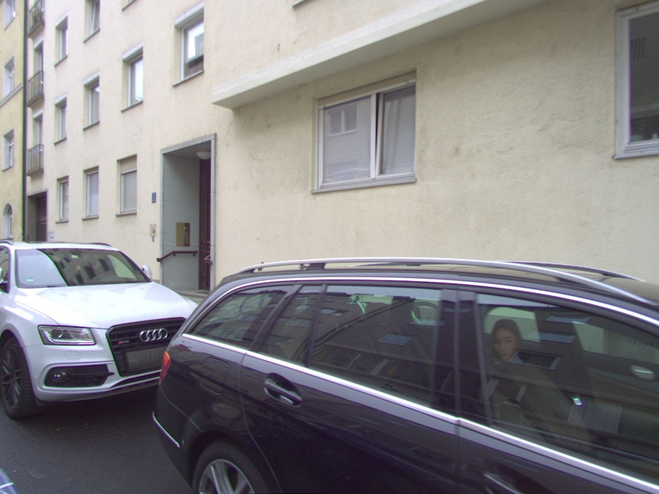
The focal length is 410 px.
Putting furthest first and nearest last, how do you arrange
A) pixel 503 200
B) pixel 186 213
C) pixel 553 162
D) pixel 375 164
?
pixel 186 213
pixel 375 164
pixel 503 200
pixel 553 162

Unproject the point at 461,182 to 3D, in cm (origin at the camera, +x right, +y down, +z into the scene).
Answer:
(167, -79, 536)

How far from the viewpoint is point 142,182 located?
33.8ft

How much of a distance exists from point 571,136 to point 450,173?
133cm

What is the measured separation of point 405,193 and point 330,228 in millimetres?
1371

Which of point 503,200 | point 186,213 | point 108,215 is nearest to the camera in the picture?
point 503,200

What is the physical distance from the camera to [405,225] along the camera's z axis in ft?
19.1

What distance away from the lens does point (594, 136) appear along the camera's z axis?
4.54m

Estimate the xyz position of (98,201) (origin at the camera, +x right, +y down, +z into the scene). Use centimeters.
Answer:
(-702, -135, 1198)

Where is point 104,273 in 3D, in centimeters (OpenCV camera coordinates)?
(-325, 38, 570)

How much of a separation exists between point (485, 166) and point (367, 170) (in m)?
1.84

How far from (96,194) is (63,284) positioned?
31.7 ft

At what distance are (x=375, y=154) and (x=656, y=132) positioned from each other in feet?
10.5

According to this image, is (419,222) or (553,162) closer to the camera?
(553,162)

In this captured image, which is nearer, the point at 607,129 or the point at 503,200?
the point at 607,129

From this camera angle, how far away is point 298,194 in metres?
7.05

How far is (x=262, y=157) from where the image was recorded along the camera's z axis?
7585 mm

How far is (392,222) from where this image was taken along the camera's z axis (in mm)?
5961

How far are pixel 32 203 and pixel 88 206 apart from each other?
580 cm

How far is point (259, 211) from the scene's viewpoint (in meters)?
7.62

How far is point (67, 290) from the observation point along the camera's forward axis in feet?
12.9

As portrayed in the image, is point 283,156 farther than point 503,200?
Yes

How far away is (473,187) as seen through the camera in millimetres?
5282
